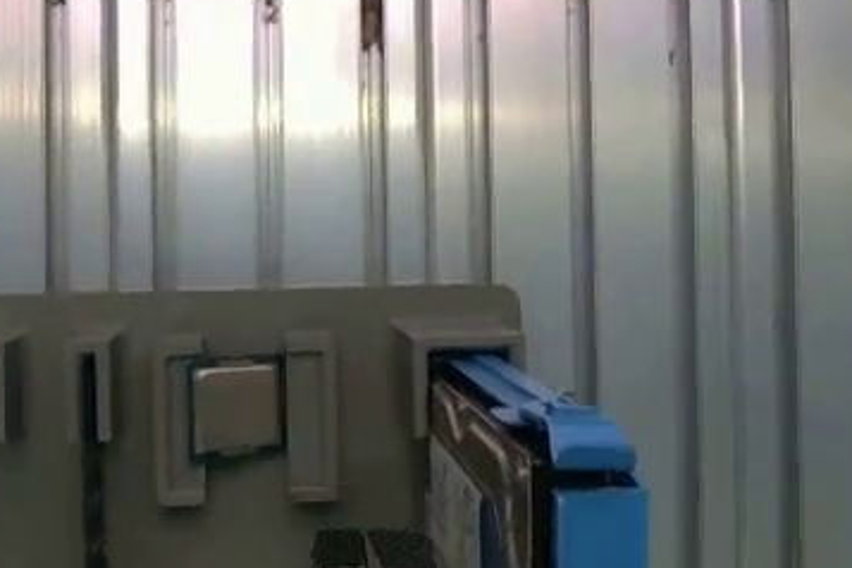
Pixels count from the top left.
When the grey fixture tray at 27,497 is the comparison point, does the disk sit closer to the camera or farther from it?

closer

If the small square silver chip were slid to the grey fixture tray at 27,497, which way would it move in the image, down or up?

down

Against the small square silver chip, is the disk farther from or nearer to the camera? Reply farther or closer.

closer

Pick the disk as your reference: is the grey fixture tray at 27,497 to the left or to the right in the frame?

left

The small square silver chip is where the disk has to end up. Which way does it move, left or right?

left

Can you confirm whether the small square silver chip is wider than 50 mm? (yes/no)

No

